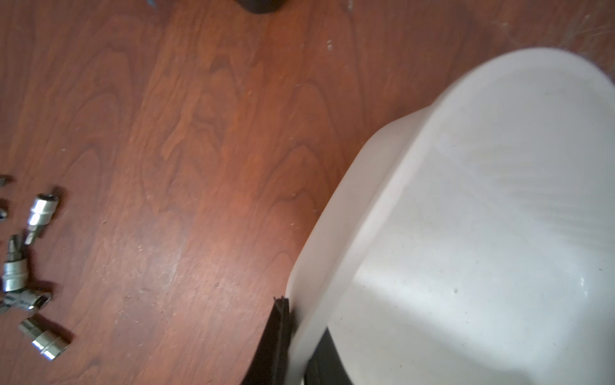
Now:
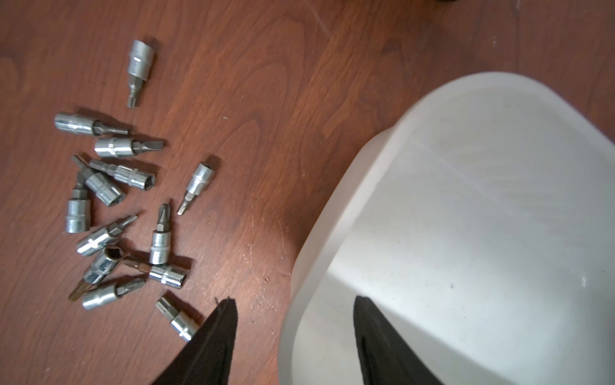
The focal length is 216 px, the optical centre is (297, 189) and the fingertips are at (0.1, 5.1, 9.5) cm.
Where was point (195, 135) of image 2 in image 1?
[38, 169]
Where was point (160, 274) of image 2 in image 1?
[13, 300]
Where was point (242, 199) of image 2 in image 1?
[92, 224]
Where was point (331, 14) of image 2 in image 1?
[153, 40]
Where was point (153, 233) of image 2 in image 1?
[4, 263]
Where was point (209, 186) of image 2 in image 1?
[58, 215]
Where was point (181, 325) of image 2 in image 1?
[43, 344]
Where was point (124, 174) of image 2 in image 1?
out of view
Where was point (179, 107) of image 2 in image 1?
[19, 144]
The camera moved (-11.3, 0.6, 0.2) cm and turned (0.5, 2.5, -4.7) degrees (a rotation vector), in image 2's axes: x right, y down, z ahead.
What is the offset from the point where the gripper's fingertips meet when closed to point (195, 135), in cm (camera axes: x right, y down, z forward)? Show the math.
Same point in image 1: (38, 169)
Lens distortion: small
Corrected for the turn = (38, 169) rotated by (-0.5, -2.5, 4.7) degrees = (17, 147)
Shift in x = 17 - 195 = -178 px
Pixels from centre = 17 - 297 = -280 px
Depth = (focal length * move right - pixels from centre * move ahead) / shift = (216 * (-11.3) - (-280) * 0.2) / (-178) = (-2440.8 - (-56)) / (-178) = -2384.8 / (-178) = 13.4 cm
Right of the camera ≈ -6.3 cm
Down from the camera ≈ -3.1 cm
From the fingertips = (right, down, depth) - fingertips = (-6.3, -3.1, 13.4) - (0.1, 5.1, 9.5) = (-6.4, -8.2, 3.9) cm
Between the fingers? no
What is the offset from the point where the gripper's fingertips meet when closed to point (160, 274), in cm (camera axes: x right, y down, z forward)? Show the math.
Same point in image 1: (13, 300)
Lens distortion: small
Corrected for the turn = (13, 300) rotated by (-0.5, -2.5, 4.7) degrees = (-25, 284)
Shift in x = -25 - 160 = -185 px
Pixels from centre = -25 - 297 = -322 px
Depth = (focal length * move right - pixels from centre * move ahead) / shift = (216 * (-11.3) - (-322) * 0.2) / (-185) = (-2440.8 - (-64.4)) / (-185) = -2376.4 / (-185) = 12.8 cm
Right of the camera ≈ -8.1 cm
Down from the camera ≈ 4.7 cm
From the fingertips = (right, down, depth) - fingertips = (-8.1, 4.7, 12.8) - (0.1, 5.1, 9.5) = (-8.2, -0.4, 3.3) cm
Between the fingers? no
